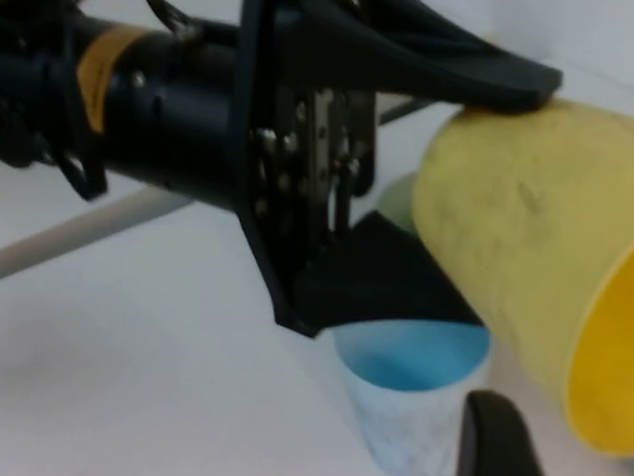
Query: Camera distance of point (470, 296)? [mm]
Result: 195
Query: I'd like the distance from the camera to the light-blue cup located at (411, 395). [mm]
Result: 319
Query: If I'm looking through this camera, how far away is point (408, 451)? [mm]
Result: 354
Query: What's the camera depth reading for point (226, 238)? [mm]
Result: 595
